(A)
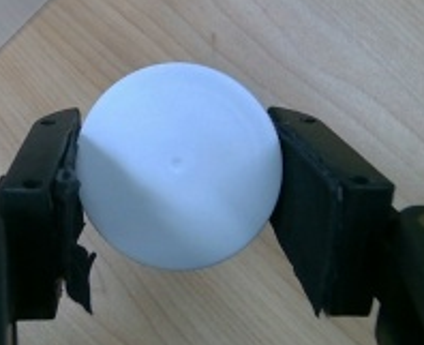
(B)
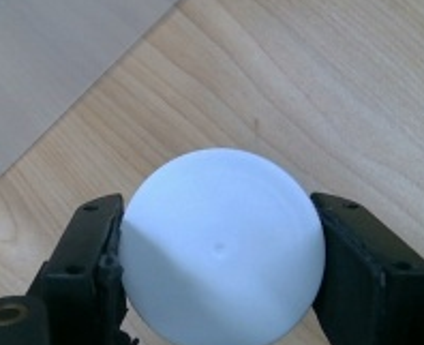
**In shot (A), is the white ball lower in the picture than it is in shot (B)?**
no

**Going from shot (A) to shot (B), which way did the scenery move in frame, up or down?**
down

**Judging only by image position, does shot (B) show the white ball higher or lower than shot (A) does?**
lower

